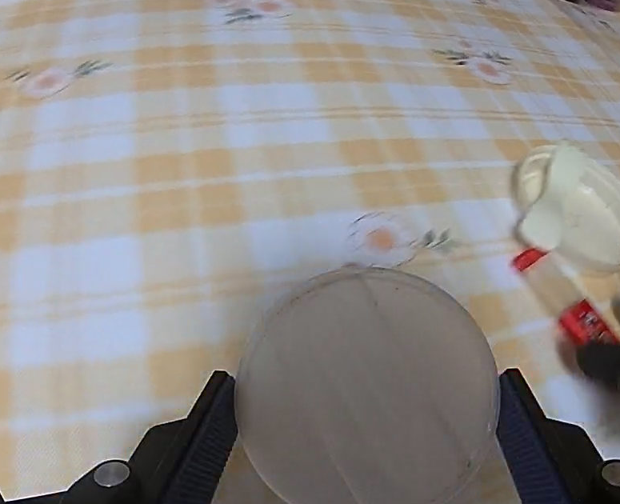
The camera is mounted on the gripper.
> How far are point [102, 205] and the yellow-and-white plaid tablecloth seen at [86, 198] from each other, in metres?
~0.010 metres
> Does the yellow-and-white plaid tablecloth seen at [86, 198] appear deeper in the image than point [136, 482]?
yes
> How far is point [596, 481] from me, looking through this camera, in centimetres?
Close to 6.3 centimetres.
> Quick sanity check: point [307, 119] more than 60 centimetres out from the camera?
no
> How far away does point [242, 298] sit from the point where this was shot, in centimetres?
It's roughly 19.5 centimetres from the lens.
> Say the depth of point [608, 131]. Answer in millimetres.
Close to 335 millimetres.
